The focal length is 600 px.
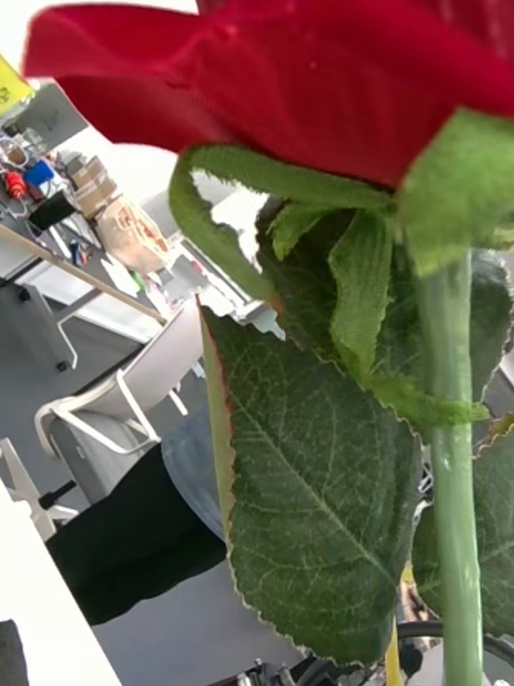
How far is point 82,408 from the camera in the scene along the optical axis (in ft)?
6.396

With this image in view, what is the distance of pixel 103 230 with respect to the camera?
270.0 centimetres

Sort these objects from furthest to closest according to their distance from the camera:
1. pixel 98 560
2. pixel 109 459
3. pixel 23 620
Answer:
pixel 109 459
pixel 98 560
pixel 23 620

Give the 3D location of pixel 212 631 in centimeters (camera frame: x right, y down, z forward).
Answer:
(-23.0, 150.9, 315.6)

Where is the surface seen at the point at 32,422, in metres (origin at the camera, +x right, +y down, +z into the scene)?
(-1.004, 0.359, 2.771)

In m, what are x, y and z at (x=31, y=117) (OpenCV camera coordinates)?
(-0.871, -0.876, 2.373)

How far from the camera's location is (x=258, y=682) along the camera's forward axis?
1128mm

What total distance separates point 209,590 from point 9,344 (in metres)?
1.739

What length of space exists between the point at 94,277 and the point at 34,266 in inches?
54.04

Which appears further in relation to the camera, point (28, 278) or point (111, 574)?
point (28, 278)

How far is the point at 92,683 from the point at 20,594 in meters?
0.124

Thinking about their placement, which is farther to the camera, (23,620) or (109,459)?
(109,459)

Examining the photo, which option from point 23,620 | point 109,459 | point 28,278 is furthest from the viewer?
point 28,278

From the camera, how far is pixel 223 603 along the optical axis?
11.457ft

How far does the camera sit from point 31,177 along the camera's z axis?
215.3 cm

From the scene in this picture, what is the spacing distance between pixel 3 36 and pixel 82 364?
1965 millimetres

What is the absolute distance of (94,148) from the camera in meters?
2.851

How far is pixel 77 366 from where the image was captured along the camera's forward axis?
3.584 m

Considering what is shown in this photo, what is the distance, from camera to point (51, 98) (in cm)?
236.3

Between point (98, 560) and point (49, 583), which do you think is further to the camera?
point (98, 560)

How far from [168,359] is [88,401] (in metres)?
0.286

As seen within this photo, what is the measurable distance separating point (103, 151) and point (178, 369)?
1357 millimetres

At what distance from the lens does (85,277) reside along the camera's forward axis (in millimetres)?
2220
